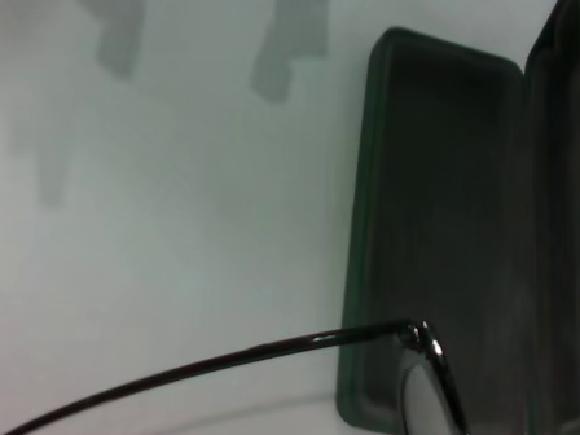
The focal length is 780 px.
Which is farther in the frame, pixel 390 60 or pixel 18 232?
pixel 390 60

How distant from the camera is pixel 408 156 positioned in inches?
13.34

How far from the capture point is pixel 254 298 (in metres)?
0.316

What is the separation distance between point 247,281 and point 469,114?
0.129 metres

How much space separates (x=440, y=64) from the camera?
0.359 m

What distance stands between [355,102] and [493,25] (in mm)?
100

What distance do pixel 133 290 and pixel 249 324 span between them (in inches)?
1.85

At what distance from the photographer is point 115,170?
0.313 metres

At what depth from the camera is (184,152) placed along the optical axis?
12.85 inches

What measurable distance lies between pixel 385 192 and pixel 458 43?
11.3cm

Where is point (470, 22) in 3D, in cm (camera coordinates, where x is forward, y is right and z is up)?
(40.4, 9.3, 10.1)

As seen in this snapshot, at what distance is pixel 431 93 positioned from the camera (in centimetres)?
35.3

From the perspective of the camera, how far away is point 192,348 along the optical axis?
301 mm

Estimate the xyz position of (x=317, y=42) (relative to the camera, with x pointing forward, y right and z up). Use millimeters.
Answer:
(369, 13, 83)

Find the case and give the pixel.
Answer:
[440,247]

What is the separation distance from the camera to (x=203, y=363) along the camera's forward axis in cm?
29.8
